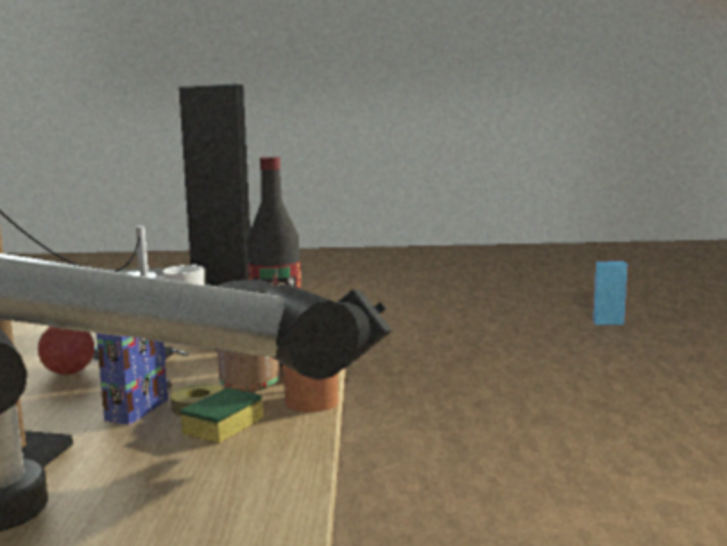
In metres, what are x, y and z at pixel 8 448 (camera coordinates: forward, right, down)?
(0.724, -0.332, 0.164)

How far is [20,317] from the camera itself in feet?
2.178

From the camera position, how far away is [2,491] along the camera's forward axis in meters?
0.717

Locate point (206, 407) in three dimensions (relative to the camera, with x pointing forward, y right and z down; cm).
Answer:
(93.2, -18.4, 15.8)

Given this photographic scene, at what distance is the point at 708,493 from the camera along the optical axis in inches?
85.25

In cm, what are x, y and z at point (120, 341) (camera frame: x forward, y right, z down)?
(93.5, -28.8, 8.1)

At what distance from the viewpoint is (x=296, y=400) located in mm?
999

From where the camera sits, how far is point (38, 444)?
2.841ft

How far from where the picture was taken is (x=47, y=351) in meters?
1.103

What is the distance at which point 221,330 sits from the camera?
699 millimetres

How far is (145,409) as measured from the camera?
98.9cm

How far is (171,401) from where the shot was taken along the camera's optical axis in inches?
39.43
